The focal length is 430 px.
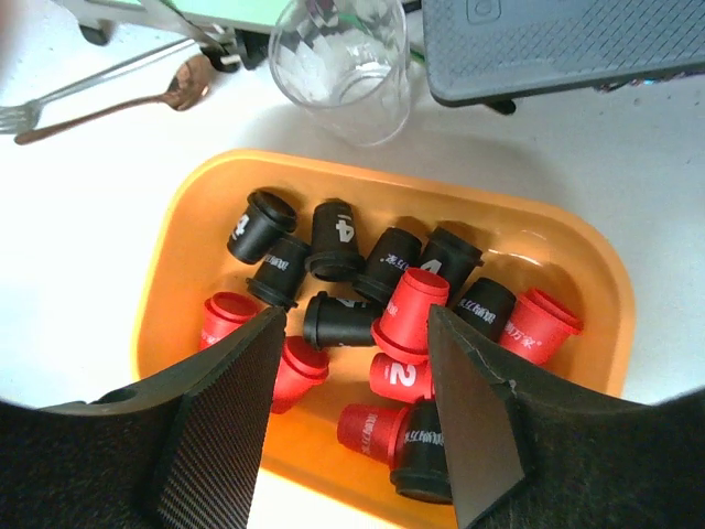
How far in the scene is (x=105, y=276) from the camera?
1.093 feet

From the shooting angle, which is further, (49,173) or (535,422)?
(49,173)

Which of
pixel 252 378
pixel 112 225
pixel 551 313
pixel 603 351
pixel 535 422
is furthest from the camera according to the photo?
pixel 112 225

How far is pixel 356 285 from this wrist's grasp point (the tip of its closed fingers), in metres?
0.10

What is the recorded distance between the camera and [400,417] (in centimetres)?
23.4

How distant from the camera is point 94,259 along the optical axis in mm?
338

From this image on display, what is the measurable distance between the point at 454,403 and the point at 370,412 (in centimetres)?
14.4

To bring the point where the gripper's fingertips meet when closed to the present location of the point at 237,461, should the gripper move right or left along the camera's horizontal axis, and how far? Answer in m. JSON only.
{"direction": "left", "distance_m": 0.021}

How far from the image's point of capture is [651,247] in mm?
239

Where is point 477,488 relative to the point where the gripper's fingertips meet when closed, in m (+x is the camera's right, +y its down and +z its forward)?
(0.031, 0.028, -0.059)

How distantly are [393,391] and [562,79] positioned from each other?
0.18 metres

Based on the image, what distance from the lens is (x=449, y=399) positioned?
0.378 ft

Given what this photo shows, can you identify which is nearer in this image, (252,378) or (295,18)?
(252,378)

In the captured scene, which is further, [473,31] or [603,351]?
[473,31]

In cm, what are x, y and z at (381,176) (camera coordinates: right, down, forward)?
(1.3, -4.5, 21.6)

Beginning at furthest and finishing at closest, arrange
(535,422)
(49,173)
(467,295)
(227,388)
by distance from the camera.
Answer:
(49,173)
(467,295)
(227,388)
(535,422)

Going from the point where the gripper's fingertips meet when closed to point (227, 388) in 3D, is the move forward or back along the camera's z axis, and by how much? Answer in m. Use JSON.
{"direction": "back", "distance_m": 0.058}

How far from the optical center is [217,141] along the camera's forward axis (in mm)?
318

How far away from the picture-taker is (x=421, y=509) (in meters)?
0.21

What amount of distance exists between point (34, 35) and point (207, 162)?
281mm

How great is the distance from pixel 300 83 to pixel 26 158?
0.28m

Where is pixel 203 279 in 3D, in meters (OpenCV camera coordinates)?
(-0.101, 0.008, 0.287)

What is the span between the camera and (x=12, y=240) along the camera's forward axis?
364 millimetres

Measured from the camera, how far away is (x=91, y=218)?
0.34 m

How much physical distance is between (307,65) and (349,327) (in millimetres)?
160

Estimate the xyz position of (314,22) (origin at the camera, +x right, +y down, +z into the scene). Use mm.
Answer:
(-23, -137, 241)

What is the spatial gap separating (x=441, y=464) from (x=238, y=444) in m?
0.13
